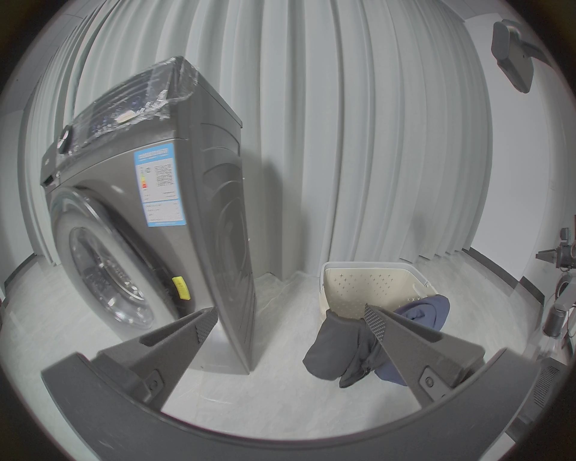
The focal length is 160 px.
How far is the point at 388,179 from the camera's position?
0.747m

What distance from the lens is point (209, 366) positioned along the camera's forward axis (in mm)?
387

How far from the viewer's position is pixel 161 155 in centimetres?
15.0

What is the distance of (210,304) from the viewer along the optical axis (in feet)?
0.848

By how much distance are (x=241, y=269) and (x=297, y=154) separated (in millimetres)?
567

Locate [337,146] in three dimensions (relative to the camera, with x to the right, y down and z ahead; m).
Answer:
(0.223, -0.378, 0.632)

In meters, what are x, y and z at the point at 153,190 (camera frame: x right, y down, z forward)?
(-0.179, -0.053, 0.166)

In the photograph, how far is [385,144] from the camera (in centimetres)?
69.3

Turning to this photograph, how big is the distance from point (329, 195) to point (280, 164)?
0.278 metres

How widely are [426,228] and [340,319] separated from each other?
3.563 ft

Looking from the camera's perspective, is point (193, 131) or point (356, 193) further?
point (356, 193)

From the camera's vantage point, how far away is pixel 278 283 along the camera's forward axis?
0.927 metres

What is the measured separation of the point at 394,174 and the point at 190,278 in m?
0.972

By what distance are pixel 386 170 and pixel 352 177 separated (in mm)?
216

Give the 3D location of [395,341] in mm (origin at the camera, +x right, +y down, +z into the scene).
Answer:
(56, 58, 60)

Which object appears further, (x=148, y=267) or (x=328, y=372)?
(x=328, y=372)

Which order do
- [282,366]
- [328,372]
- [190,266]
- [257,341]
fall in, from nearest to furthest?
[190,266] < [328,372] < [282,366] < [257,341]

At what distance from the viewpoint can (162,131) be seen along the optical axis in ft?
0.451

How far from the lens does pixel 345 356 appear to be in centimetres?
30.4

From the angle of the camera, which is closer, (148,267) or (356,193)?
(148,267)

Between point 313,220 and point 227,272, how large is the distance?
0.596 meters

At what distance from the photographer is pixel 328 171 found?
27.64 inches

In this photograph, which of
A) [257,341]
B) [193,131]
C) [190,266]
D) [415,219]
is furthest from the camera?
[415,219]
